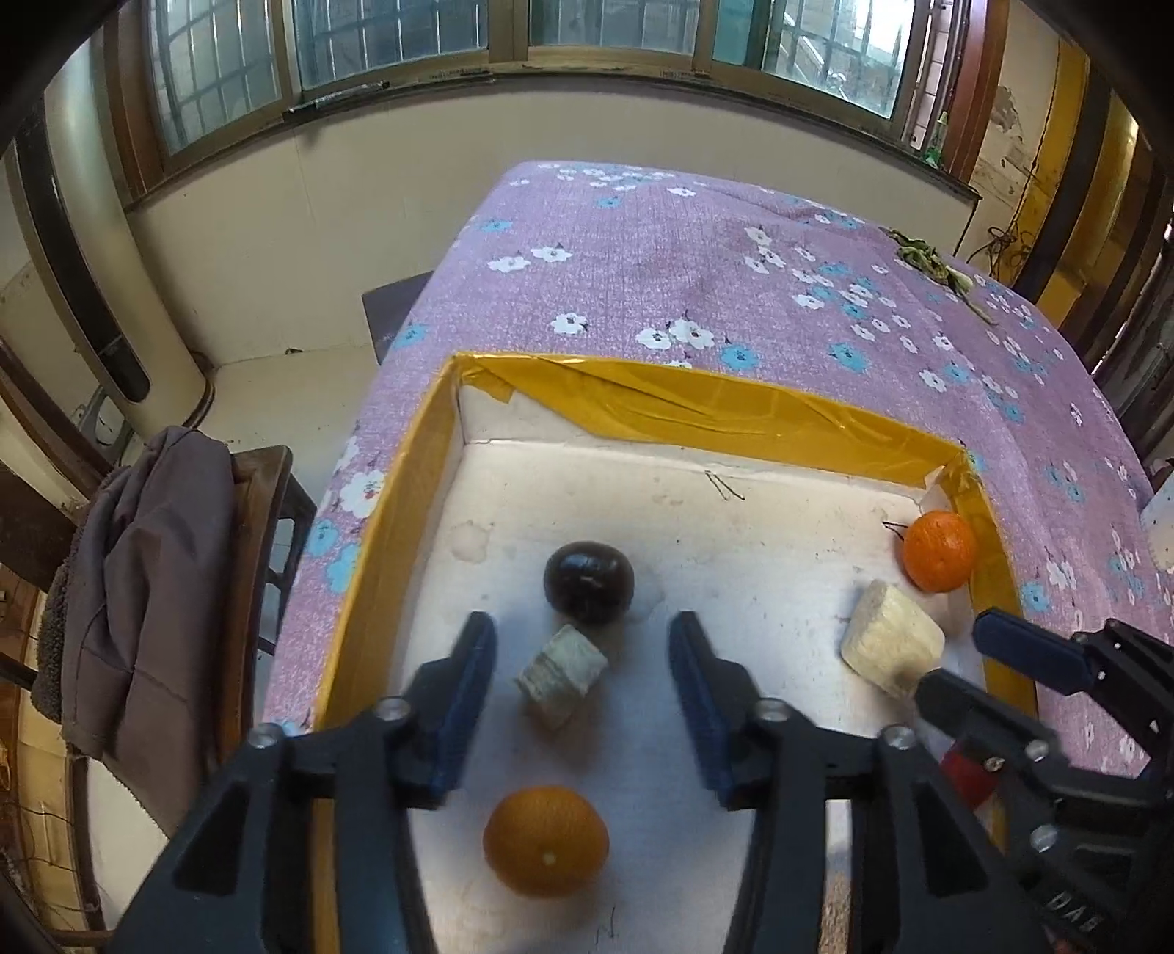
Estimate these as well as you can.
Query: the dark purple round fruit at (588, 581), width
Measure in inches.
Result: 1.1in
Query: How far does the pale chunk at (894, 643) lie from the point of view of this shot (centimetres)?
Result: 11.6cm
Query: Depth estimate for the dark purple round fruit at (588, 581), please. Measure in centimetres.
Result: 12.8cm
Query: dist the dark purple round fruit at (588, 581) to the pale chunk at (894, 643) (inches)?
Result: 4.1in
